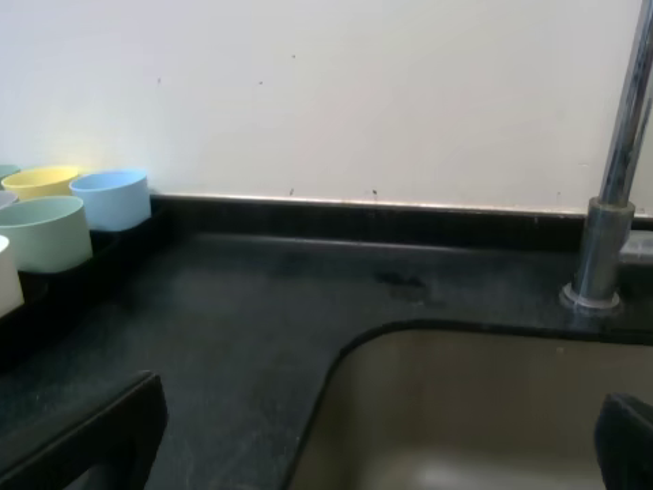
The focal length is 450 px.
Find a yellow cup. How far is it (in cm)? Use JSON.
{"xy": [38, 183], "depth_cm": 49.5}
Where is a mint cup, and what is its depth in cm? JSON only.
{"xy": [42, 223], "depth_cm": 37.3}
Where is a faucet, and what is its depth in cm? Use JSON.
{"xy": [616, 245], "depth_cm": 37.8}
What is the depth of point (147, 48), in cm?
47.8
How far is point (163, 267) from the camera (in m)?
0.461
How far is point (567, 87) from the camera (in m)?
0.443
